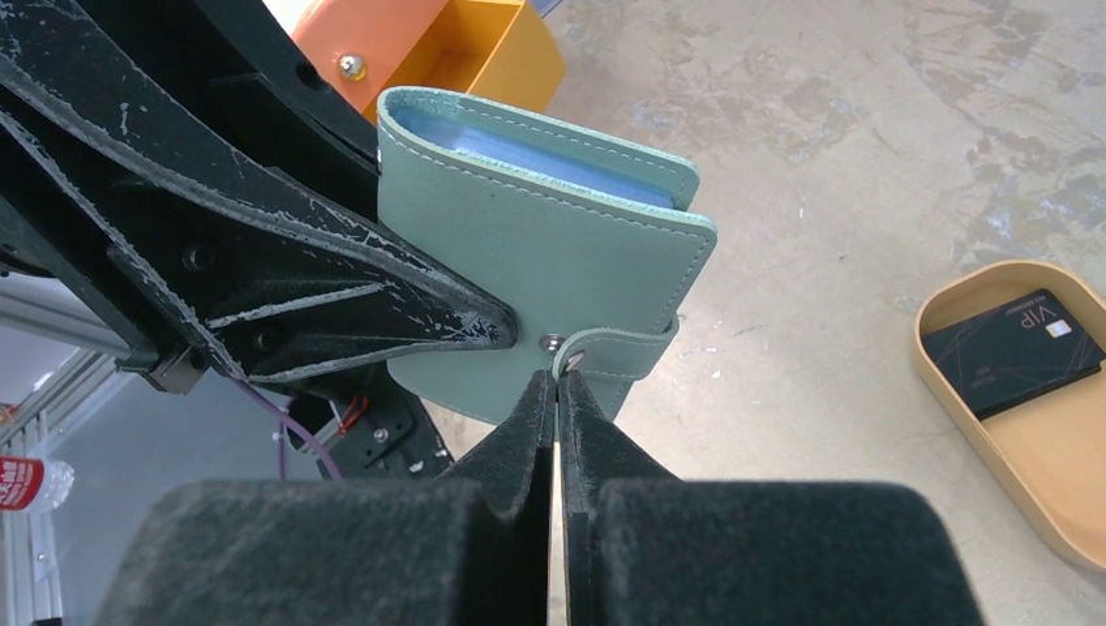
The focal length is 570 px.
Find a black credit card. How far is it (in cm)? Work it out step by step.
Pixel: (1019, 351)
Endpoints: (997, 308), (1033, 397)
Apparent span = sqrt((1033 - 997)**2 + (397 - 308)**2) = 96 px
Actual span ~ 6.0 cm
Depth = focal length * actual span / apparent span = 570 * 6.0 / 96 = 35.6 cm
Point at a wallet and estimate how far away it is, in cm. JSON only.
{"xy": [543, 205], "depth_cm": 12.1}
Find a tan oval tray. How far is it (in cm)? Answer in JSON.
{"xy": [1038, 444], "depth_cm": 35.7}
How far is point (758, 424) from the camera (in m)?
0.433
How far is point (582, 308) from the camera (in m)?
0.142
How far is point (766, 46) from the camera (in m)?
0.548
